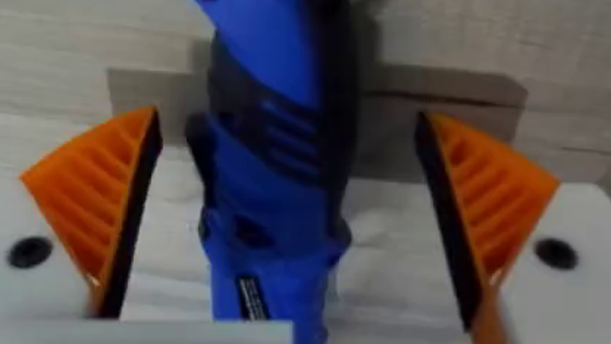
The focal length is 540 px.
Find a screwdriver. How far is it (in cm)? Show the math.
Location: (269, 122)
Endpoints: (197, 163), (352, 162)
Apparent size = sqrt((352 - 197)^2 + (163 - 162)^2) = 155 px
Actual size: about 5.5 cm
Depth = focal length * actual size / apparent size = 540 * 5.5 / 155 = 19.2 cm
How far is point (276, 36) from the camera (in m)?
0.175
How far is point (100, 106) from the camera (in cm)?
21.6
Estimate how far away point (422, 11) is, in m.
0.182
